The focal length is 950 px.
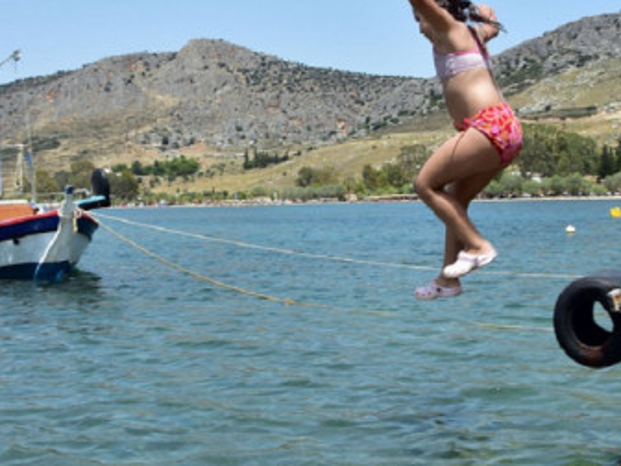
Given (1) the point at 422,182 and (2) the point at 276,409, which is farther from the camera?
(2) the point at 276,409

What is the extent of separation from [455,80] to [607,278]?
9.20ft

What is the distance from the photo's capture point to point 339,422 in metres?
12.2

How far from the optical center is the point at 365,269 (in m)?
40.6

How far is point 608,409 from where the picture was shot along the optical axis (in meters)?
12.3

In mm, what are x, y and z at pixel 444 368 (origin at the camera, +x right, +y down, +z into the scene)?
(2196, 2221, 15627)

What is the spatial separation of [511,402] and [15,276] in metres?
29.5

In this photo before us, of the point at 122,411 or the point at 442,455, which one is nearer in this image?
the point at 442,455

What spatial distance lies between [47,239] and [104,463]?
91.8ft

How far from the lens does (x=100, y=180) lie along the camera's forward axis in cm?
3425

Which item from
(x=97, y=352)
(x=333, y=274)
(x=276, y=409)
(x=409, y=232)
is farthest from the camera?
(x=409, y=232)

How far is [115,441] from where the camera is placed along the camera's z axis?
38.7ft

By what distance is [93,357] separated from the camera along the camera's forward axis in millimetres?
18751

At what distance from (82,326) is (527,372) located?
42.7 feet

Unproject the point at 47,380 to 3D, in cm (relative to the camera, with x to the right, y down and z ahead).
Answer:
(-446, 249, 1646)

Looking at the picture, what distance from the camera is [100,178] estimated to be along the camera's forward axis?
3419 centimetres

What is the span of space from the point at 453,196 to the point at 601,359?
8.15 feet

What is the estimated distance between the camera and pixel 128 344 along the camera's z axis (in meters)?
20.5

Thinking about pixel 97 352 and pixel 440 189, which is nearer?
pixel 440 189

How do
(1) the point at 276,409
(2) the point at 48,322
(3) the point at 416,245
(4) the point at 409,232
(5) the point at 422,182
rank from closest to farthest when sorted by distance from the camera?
(5) the point at 422,182 < (1) the point at 276,409 < (2) the point at 48,322 < (3) the point at 416,245 < (4) the point at 409,232

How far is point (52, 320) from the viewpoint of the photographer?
25889 mm

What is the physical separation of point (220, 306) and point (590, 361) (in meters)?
18.6

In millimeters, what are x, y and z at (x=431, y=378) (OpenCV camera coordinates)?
(1892, 2261, 14912)
